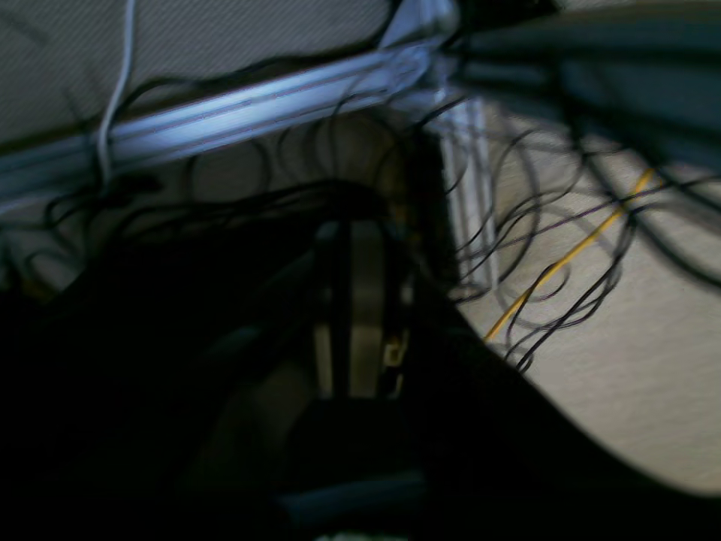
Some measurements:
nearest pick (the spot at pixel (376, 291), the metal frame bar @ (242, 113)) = the spot at pixel (376, 291)
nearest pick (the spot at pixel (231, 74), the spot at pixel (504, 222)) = the spot at pixel (231, 74)
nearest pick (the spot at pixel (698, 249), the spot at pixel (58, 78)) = the spot at pixel (58, 78)
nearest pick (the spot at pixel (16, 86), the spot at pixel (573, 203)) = the spot at pixel (16, 86)
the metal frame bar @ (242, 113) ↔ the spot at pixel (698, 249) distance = 912 millimetres
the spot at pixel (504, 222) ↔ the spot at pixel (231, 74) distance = 491 millimetres
